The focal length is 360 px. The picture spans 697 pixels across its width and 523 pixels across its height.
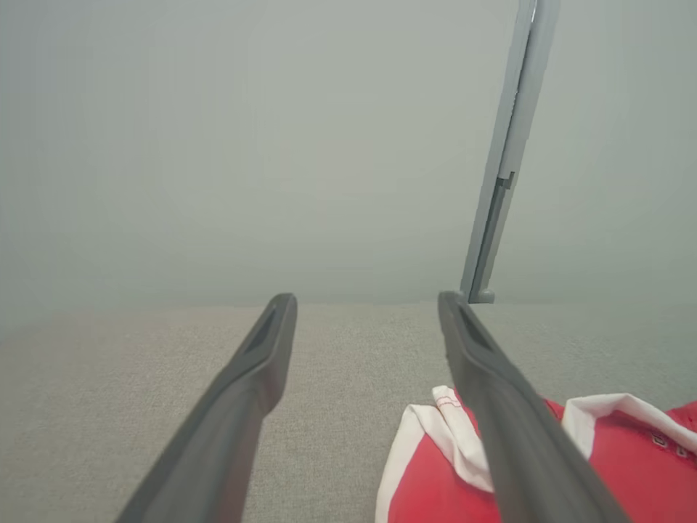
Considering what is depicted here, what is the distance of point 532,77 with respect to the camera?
61.2 cm

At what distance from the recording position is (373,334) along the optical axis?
1.285 feet

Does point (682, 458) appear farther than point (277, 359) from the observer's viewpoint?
Yes

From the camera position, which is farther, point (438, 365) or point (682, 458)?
point (438, 365)

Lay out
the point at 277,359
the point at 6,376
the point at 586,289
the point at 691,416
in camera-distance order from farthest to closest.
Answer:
the point at 586,289 > the point at 6,376 > the point at 691,416 > the point at 277,359

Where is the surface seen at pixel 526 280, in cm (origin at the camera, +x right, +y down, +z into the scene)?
(40.6, 4.3, 79.7)

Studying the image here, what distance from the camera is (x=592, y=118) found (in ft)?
2.125

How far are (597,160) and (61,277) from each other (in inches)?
41.21

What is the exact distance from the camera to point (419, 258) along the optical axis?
73.8cm

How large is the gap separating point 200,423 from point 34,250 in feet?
2.556

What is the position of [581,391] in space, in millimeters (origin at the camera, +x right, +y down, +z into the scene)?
(207, 117, 306)

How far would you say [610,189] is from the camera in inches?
28.06

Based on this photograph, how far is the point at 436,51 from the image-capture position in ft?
1.897

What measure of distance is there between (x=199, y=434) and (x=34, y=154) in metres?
0.725

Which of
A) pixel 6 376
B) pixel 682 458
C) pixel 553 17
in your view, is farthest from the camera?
pixel 553 17

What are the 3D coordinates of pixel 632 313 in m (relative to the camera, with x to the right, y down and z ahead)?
(0.397, 0.073, 0.473)

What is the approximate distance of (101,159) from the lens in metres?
0.593

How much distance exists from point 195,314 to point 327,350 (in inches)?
6.96

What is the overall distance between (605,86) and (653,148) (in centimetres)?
18.1

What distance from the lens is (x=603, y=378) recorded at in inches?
12.80

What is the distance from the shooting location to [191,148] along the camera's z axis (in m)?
0.602

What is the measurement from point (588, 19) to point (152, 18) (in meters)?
0.707
